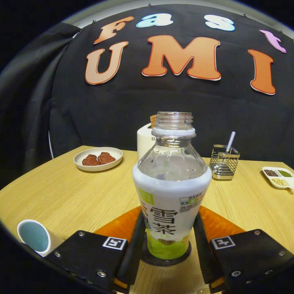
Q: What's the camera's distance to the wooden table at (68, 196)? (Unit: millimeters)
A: 314 mm
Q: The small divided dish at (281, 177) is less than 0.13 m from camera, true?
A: No
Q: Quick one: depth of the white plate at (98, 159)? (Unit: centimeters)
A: 50.5 cm
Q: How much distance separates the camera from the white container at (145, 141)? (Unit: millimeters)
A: 328 mm
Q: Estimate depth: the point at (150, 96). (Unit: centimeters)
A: 57.5 cm
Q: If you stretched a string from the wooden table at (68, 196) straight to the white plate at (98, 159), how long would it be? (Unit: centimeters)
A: 22.0 cm
